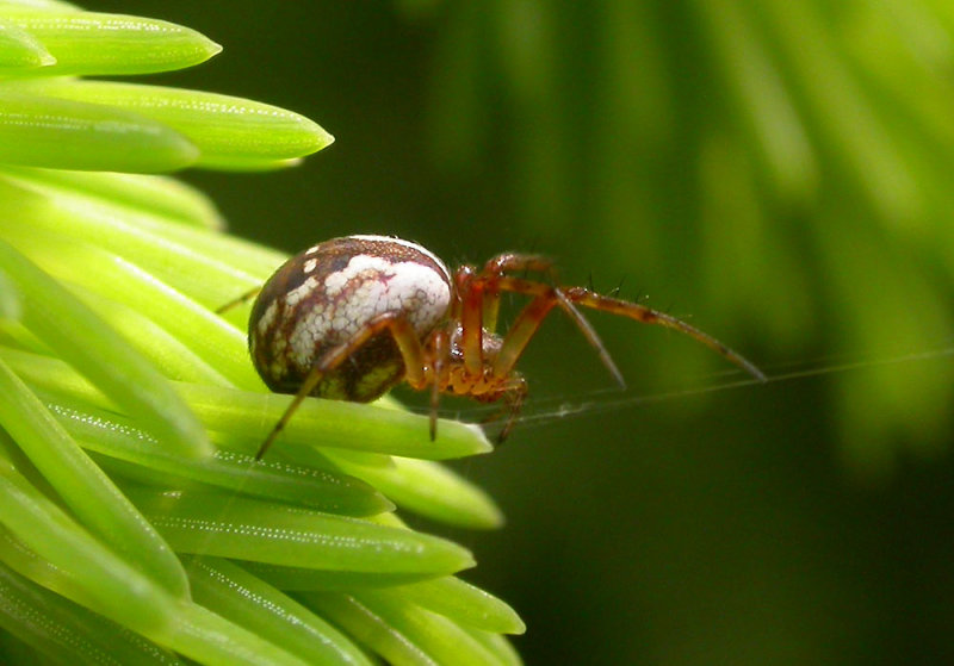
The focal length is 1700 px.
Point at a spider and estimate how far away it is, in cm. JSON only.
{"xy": [415, 327], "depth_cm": 3.9}
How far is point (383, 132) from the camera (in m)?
0.04
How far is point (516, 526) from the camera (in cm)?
4.5
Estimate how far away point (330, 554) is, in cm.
2.7
